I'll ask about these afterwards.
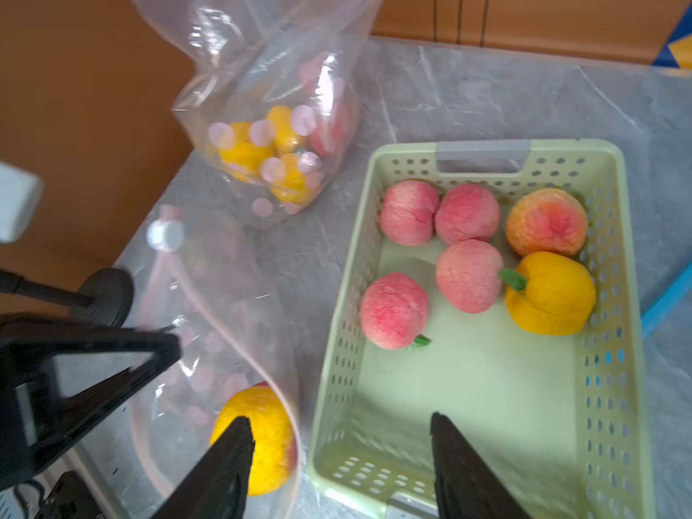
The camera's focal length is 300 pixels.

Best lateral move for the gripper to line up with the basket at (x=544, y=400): right.
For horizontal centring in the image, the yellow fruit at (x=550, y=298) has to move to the left.
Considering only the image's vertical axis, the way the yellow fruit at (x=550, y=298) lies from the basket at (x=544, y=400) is up.
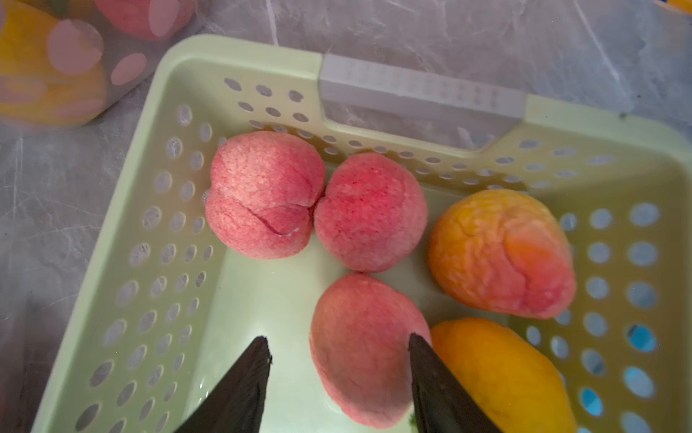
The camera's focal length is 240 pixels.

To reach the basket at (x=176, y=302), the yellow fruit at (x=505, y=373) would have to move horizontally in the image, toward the left.
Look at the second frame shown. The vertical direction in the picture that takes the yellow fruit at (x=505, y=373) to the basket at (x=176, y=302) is up.
